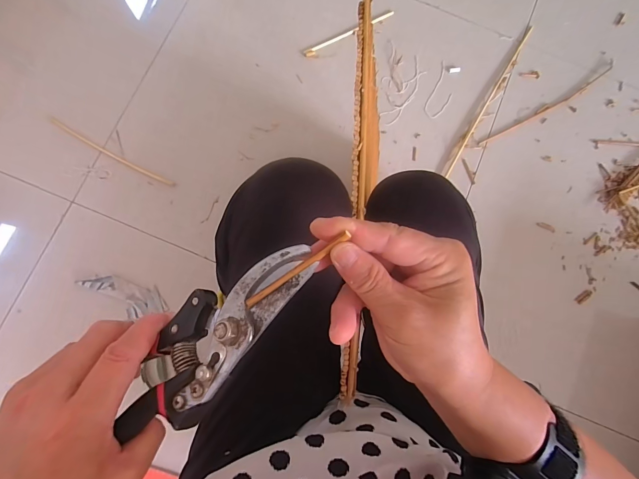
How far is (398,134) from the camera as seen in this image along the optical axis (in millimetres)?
777

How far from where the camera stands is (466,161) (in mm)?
763

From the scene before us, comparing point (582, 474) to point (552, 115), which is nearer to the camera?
point (582, 474)

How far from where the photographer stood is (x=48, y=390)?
0.177 m

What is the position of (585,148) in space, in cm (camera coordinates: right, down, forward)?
(61.9, -21.1, 76.9)

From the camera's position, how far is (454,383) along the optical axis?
18.1cm

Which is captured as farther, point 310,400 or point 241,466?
point 310,400

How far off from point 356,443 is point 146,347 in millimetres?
199

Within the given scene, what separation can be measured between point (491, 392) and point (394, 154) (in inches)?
25.60

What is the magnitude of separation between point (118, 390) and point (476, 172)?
0.780 metres

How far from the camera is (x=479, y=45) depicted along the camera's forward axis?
2.676ft

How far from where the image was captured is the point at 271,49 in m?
0.811

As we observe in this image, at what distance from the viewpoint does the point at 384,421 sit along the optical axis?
1.074 feet

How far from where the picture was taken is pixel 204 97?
2.578ft

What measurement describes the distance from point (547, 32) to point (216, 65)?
808 mm

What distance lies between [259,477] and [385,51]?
86.8 centimetres

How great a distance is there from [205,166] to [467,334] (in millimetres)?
699

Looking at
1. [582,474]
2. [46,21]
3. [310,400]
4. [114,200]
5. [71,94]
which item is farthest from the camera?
[71,94]

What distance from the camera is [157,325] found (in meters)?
0.208

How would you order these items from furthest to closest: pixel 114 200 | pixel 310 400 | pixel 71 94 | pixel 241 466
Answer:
pixel 71 94, pixel 114 200, pixel 310 400, pixel 241 466

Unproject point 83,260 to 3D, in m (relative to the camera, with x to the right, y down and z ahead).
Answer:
(-0.491, 0.044, 0.713)

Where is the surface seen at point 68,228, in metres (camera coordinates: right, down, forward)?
(-0.532, -0.022, 0.730)

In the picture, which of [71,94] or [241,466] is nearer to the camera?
[241,466]
